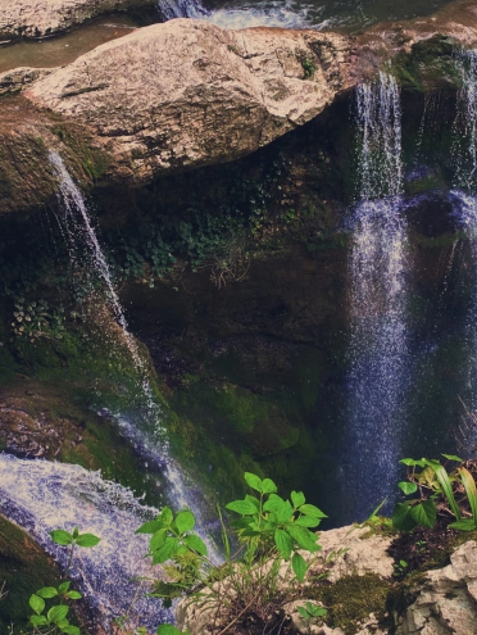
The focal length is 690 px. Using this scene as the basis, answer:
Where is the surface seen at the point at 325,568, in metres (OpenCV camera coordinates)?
(0.43, 1.25, 3.49)

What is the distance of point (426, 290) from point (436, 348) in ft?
2.54

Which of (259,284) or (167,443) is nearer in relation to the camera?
(167,443)

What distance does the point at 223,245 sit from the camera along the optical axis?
7514 millimetres

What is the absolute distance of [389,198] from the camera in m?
7.97

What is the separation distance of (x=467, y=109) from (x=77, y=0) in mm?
4432

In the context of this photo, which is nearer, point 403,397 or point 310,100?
point 310,100

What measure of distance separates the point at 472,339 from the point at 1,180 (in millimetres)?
5894

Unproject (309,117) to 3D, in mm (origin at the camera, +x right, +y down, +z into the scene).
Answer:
(708, -1996, 6907)

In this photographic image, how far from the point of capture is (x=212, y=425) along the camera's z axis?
768 centimetres

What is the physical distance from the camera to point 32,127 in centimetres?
556

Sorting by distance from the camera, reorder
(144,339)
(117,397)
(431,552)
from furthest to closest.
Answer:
1. (144,339)
2. (117,397)
3. (431,552)

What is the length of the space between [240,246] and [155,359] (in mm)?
1555

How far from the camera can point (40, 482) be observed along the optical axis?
5319mm

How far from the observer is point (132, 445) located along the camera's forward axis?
636cm

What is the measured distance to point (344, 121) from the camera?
24.8ft

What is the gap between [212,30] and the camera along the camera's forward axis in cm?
630

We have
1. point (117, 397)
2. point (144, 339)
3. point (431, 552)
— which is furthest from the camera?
point (144, 339)

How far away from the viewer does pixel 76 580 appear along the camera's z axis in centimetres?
514

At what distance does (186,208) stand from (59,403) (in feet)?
8.07

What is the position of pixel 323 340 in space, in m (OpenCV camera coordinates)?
(1.02, 0.28, 8.34)

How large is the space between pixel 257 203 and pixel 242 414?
2.41 meters
